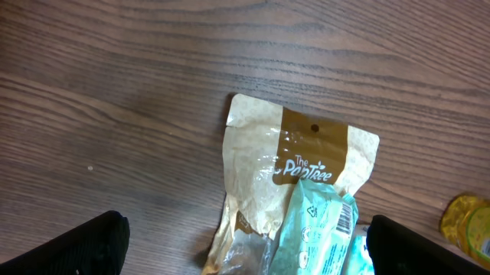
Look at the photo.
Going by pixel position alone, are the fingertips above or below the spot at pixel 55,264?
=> Above
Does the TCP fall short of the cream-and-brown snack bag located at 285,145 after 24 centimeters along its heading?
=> No
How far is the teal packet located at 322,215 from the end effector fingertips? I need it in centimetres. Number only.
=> 12.6
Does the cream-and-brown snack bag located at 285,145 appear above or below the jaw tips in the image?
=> Above
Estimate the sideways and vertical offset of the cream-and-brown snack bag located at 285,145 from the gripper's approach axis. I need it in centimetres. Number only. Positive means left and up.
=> -3.2, -2.1
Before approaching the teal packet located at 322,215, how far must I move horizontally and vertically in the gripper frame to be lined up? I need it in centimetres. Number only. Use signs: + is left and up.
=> -6.3, -7.2
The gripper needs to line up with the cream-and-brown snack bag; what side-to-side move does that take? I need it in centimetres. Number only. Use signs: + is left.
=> -3.2
